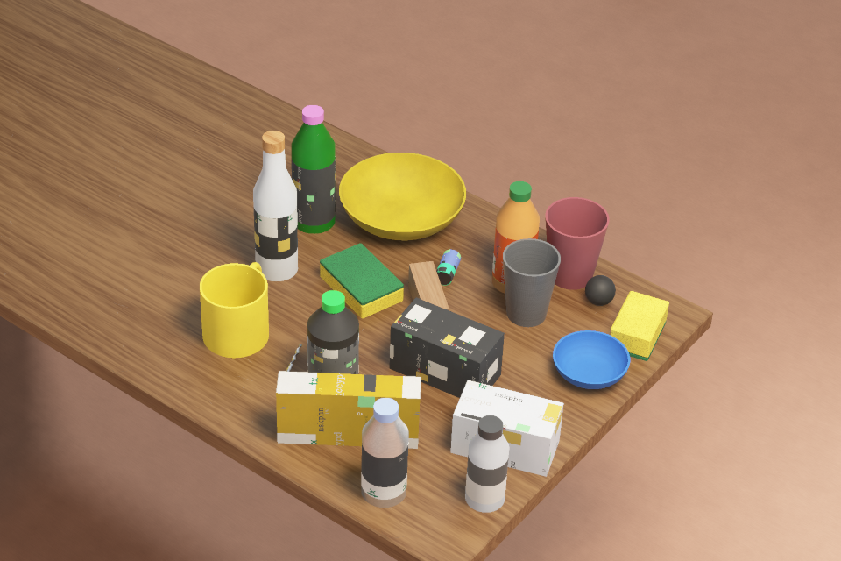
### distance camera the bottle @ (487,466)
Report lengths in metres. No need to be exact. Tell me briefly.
Measured from the camera, the bottle @ (487,466) is 2.2 m away.

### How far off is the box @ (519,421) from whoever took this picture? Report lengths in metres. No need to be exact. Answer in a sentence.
Looking through the camera, the box @ (519,421) is about 2.3 m away.

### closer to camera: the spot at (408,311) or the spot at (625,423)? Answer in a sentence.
When the spot at (408,311) and the spot at (625,423) are compared by distance to the camera, the closer is the spot at (408,311).

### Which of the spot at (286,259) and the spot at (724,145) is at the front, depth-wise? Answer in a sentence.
Of the spot at (724,145) and the spot at (286,259), the one nearer the lens is the spot at (286,259).

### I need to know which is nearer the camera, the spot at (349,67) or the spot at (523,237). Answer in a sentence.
Of the spot at (349,67) and the spot at (523,237), the one in front from the camera's view is the spot at (523,237).

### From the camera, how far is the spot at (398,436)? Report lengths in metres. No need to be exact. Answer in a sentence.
From the viewpoint of this photo, the spot at (398,436) is 2.2 m away.

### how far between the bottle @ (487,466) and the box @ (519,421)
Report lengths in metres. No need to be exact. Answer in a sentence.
The bottle @ (487,466) and the box @ (519,421) sit about 0.1 m from each other.

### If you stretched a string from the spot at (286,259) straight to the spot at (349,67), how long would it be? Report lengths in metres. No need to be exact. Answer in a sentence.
The real-world distance between the spot at (286,259) and the spot at (349,67) is approximately 1.6 m.

